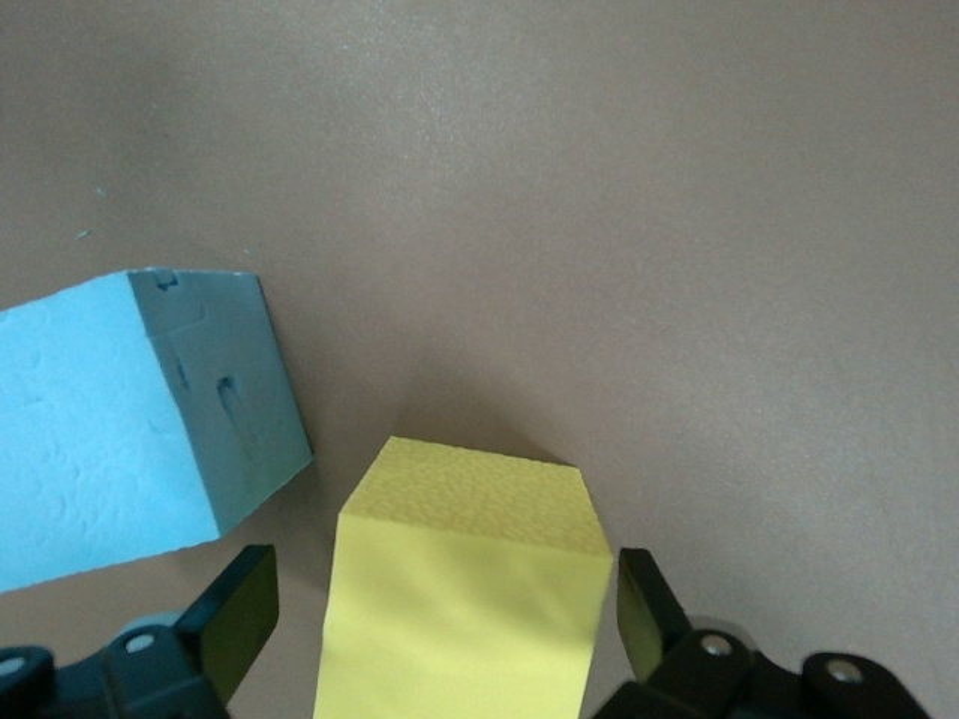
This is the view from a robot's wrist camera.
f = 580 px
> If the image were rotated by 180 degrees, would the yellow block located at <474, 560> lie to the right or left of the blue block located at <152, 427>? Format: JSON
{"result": "left"}
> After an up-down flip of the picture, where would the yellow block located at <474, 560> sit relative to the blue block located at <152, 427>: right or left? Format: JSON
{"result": "right"}
